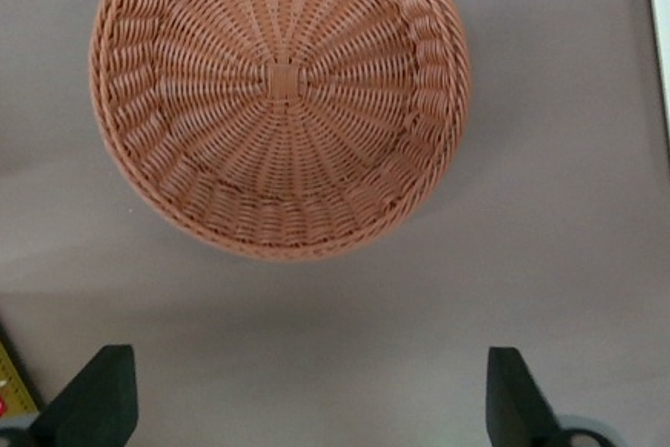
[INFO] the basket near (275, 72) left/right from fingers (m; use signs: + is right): -0.06
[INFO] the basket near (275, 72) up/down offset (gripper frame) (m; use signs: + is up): 0.07
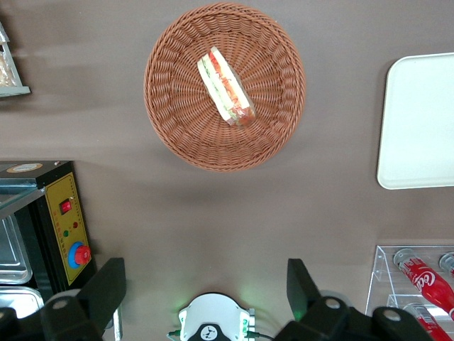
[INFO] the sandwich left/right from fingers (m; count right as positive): 0.01
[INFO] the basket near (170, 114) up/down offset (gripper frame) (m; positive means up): 0.10
